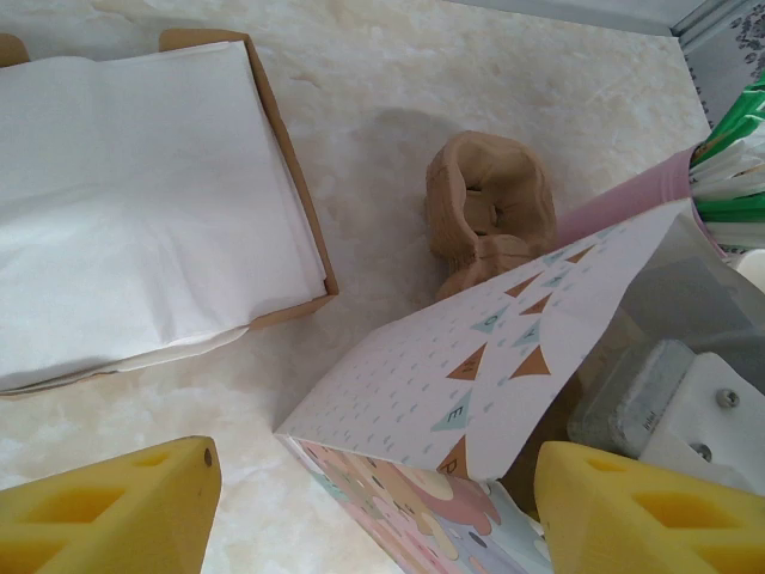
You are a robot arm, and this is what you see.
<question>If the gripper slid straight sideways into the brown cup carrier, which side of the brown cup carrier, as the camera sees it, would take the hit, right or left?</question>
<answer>left</answer>
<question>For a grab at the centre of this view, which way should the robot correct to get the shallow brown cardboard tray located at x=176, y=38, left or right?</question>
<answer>left</answer>
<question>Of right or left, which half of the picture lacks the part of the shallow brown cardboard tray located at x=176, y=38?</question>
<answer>right</answer>
